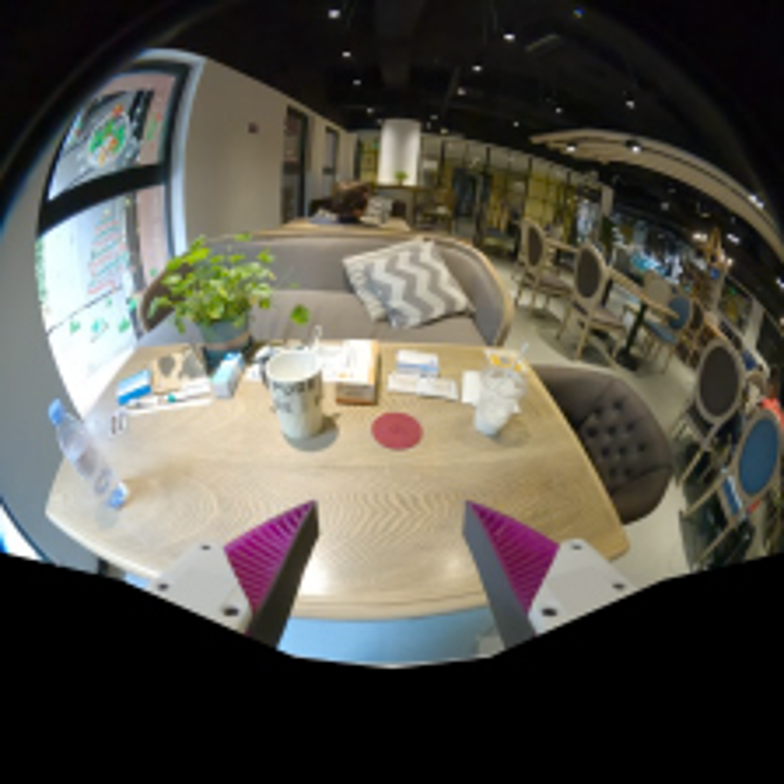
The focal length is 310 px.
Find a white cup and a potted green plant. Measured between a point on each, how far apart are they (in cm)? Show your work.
White cup: at (292, 411), depth ~ 45.8 cm
Potted green plant: at (215, 292), depth ~ 53.1 cm
Difference in the image plane ~ 31.6 cm
Depth difference = 53.1 - 45.8 = 7.3 cm
Straight-line distance = sqrt(difference in the image plane**2 + depth difference**2) = sqrt(31.6**2 + 7.3**2) = 32.4 cm
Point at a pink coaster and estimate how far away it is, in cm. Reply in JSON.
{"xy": [393, 432], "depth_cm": 54.1}
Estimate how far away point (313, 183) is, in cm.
393.6
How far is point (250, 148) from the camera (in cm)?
184.0
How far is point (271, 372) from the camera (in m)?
0.459
